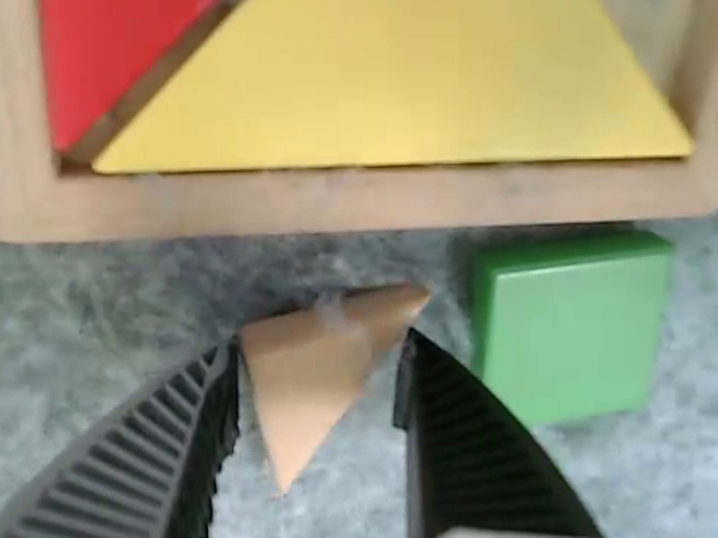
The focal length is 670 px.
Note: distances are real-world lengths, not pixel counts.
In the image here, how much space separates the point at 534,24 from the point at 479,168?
0.024m

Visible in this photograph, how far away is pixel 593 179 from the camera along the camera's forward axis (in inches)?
4.76

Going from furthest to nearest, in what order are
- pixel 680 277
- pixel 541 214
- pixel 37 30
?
pixel 680 277 → pixel 541 214 → pixel 37 30

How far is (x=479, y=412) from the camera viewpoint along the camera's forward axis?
10.5 centimetres

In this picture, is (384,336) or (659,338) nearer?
(384,336)

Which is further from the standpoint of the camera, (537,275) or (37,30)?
(537,275)

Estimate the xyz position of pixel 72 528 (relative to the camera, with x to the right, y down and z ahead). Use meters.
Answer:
(-0.035, 0.031, 0.080)

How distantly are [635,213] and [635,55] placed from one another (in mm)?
28

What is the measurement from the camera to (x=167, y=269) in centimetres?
11.6

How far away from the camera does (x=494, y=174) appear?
116mm

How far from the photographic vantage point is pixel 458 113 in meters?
0.110

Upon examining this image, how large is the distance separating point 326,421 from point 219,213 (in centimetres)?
4.7

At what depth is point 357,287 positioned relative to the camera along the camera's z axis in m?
0.128

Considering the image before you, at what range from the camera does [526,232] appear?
133mm

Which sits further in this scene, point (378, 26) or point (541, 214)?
point (541, 214)

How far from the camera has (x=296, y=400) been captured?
12.5 centimetres

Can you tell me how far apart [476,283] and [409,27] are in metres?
0.051

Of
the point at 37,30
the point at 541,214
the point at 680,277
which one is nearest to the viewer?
the point at 37,30

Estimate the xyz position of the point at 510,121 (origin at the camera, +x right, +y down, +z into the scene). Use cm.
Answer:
(2.5, -2.4, 11.3)

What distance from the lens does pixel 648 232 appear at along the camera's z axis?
0.136 m

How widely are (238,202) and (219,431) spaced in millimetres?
37

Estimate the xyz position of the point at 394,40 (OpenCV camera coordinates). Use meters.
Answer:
(0.005, -0.035, 0.102)

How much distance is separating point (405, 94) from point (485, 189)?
2.3 cm
